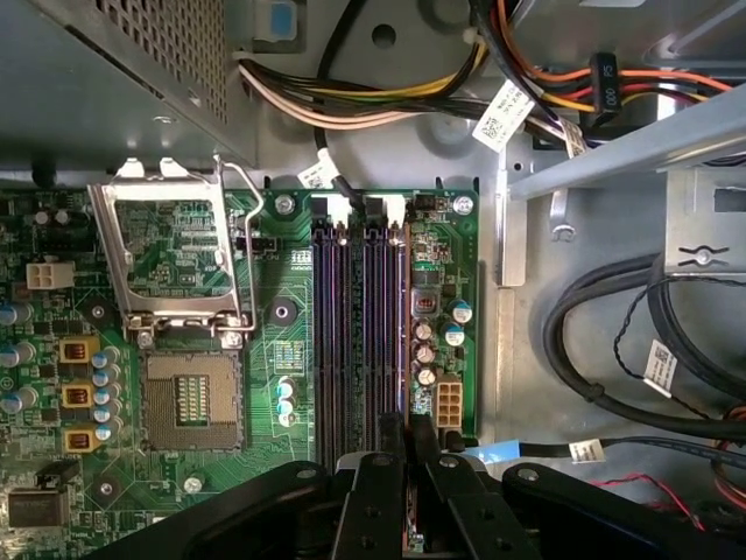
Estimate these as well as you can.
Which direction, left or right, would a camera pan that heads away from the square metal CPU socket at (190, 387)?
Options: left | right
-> right
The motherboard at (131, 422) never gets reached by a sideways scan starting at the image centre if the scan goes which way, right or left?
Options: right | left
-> right
